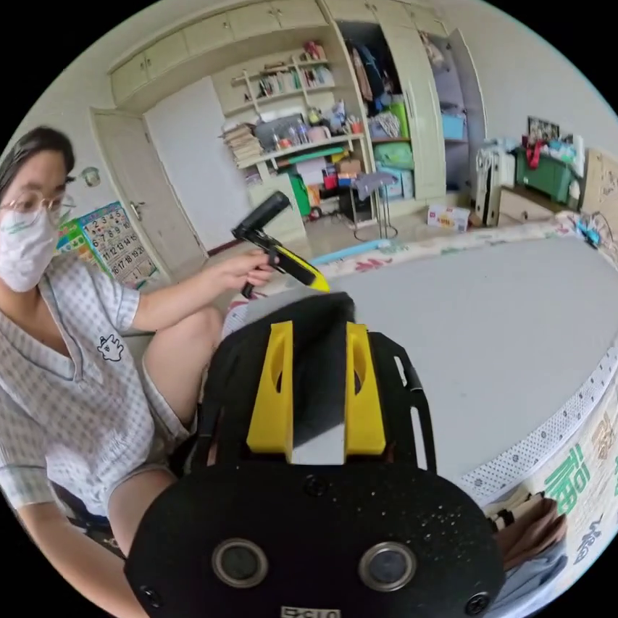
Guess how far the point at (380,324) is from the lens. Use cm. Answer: Roughly 34.1 cm.
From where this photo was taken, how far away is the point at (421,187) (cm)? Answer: Roughly 176.4 cm.
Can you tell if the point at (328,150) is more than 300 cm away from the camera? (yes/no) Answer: No.
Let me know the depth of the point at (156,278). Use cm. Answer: Roughly 170.4 cm.
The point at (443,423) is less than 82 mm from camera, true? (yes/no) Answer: No.
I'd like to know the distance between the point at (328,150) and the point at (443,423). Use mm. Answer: Roughly 2180 mm.
